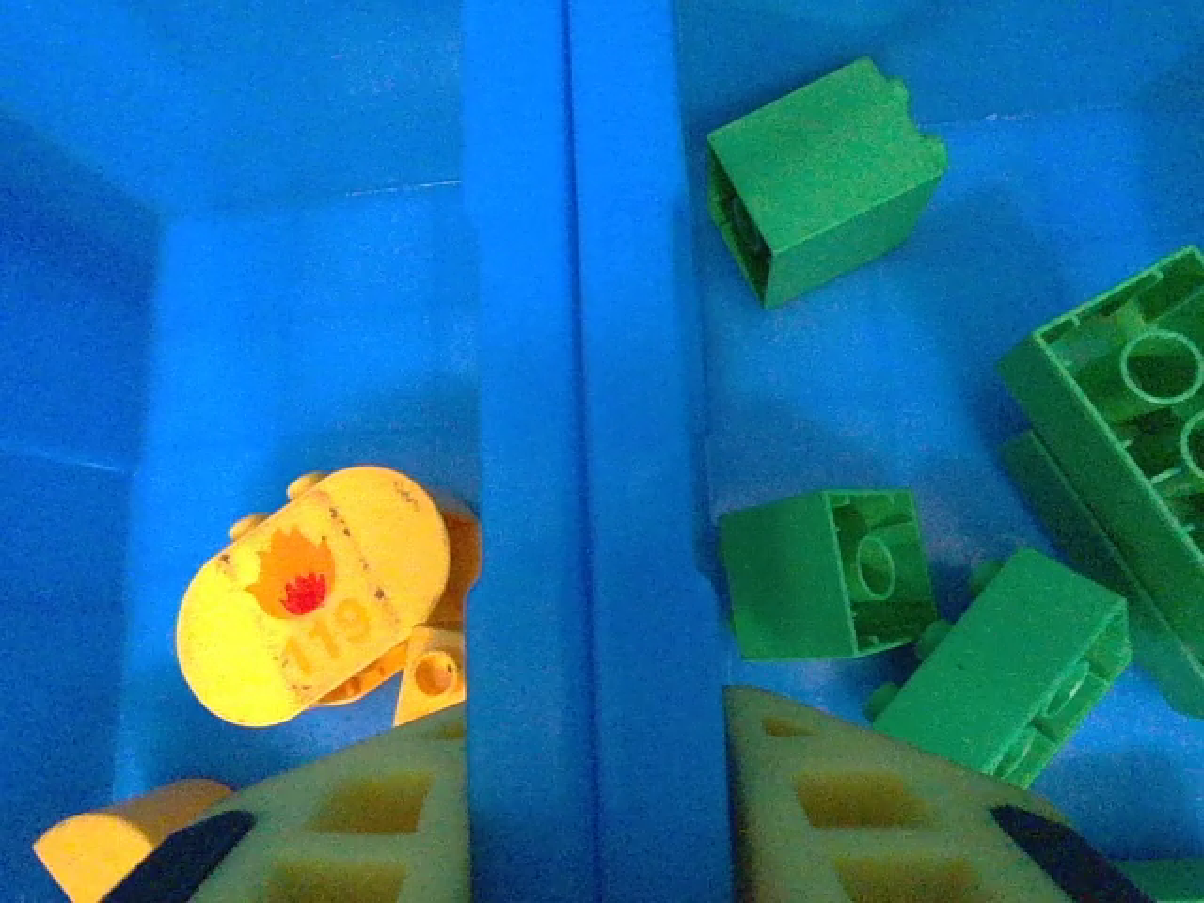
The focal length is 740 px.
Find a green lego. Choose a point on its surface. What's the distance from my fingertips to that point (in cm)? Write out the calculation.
Where the fingertips would meet: pixel (615, 732), depth ≈ 9.3 cm
Green lego: pixel (821, 179), depth ≈ 14.7 cm
Forward = object depth - fingertip depth = 14.7 - 9.3 = 5.4 cm
Right of the fingertips ≈ 4.2 cm
Down from the fingertips ≈ -9.0 cm
Distance = √(forward² + right² + down²) = √(5.4² + 4.2² + (-9.0)²) = 11.3 cm
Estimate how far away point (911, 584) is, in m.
0.142
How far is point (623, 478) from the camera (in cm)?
6.5
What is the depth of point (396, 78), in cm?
16.1
